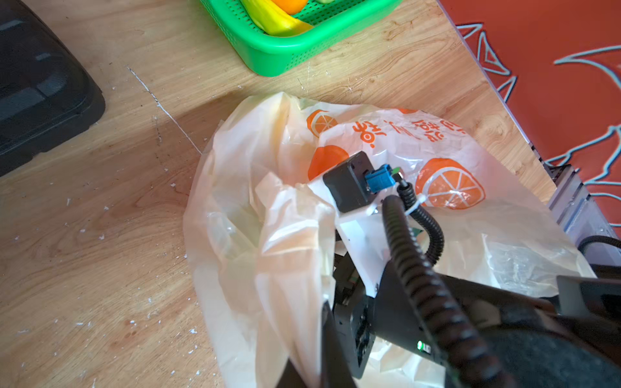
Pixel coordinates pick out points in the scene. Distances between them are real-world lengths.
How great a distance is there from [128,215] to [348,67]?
0.355 meters

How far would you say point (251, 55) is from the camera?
25.8cm

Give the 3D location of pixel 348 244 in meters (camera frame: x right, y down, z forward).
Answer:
(0.023, 0.036, 0.148)

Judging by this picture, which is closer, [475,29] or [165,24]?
[165,24]

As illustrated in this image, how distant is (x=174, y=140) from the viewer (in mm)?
260

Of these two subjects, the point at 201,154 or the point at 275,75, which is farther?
the point at 275,75

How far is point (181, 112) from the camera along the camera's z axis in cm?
26.8

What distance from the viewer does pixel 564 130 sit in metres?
0.473

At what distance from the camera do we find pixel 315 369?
0.204ft

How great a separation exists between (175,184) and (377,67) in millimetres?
353

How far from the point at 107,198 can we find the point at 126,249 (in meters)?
0.055

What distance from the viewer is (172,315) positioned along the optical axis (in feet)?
0.746

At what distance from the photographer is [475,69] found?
0.455 metres

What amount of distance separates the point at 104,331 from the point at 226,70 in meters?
0.303

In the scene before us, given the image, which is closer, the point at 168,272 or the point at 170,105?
the point at 168,272

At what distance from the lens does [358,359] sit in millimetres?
155

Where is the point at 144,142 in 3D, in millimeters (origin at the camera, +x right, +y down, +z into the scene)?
(-197, -47, 250)
